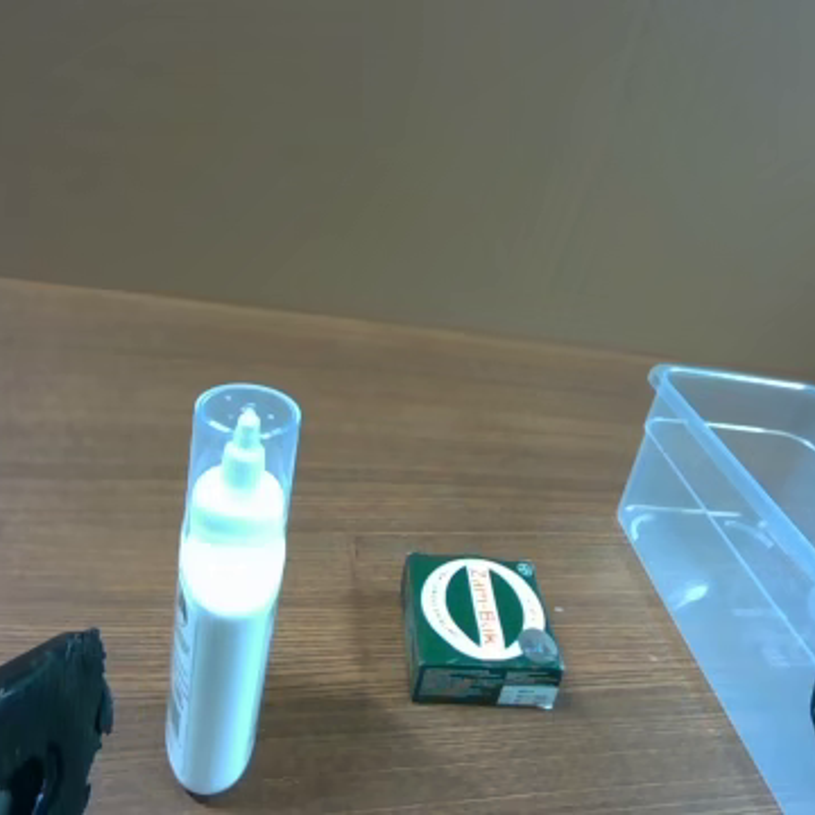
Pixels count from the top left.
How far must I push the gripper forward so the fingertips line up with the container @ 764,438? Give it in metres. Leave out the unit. 0.326
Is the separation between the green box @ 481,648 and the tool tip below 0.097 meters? Nope
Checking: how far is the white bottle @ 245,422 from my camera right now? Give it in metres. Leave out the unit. 0.204
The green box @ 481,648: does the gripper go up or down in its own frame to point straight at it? down
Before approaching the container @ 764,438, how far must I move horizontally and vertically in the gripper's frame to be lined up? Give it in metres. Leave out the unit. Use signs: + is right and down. (0.183, 0.142)
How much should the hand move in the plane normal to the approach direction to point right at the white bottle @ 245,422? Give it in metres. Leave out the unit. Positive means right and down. (-0.060, 0.021)
